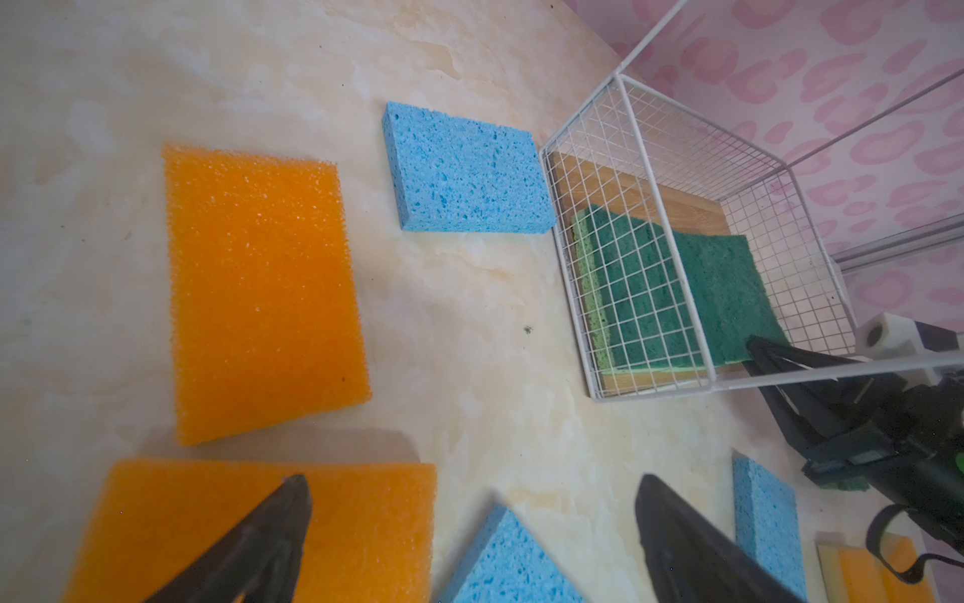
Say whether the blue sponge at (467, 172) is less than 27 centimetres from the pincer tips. yes
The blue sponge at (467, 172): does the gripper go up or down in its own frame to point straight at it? You'd move up.
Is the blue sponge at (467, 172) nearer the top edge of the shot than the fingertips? Yes.
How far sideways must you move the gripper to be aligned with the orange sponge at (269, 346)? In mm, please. My estimate is 81 millimetres left.
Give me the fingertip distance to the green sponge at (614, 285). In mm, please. Around 186 millimetres, I'd say.
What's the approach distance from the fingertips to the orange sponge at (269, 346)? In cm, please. 6 centimetres or so.
